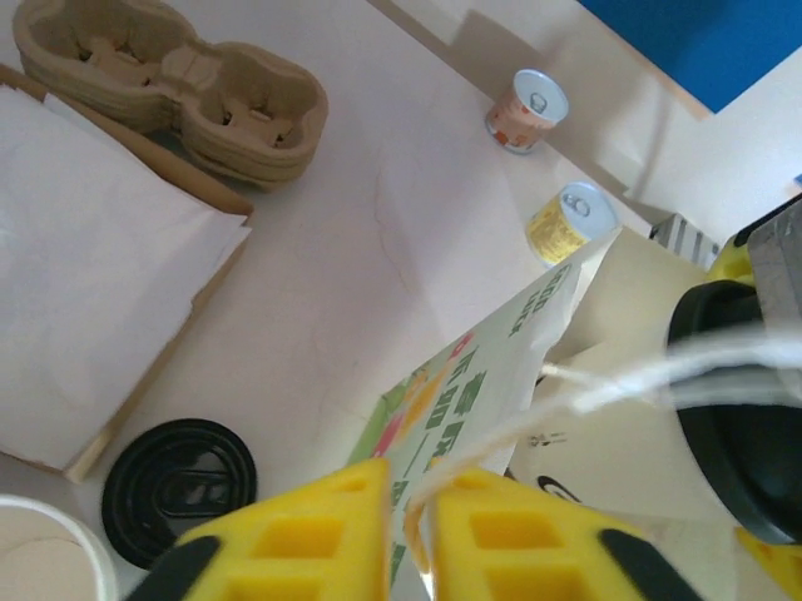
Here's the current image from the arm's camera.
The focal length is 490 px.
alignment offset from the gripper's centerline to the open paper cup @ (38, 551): 19 cm to the left and 16 cm down
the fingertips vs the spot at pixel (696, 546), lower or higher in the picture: higher
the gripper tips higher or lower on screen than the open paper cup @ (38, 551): higher
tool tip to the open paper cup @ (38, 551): 27 cm
